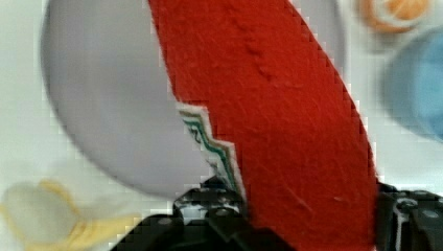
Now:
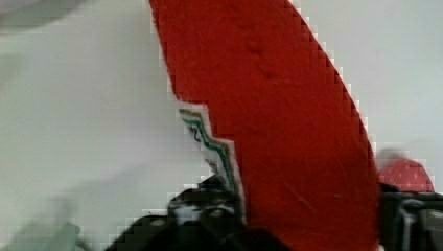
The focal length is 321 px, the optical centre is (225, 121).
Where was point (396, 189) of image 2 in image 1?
on the gripper
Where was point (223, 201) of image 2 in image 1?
on the gripper
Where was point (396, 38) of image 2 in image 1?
out of view
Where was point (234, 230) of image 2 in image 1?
on the gripper
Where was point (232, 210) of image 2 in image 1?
on the gripper
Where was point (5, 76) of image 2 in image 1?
out of view
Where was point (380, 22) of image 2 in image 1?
out of view
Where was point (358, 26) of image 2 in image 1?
out of view
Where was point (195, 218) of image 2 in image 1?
on the gripper
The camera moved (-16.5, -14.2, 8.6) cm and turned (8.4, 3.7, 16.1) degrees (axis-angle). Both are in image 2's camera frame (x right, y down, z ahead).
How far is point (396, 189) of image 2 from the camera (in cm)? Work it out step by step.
Match in image 1: it moves with the camera, so can't triangulate
Depth ~ 14.0 cm
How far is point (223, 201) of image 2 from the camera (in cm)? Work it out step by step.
Match in image 1: it moves with the camera, so can't triangulate
Depth ~ 12.0 cm
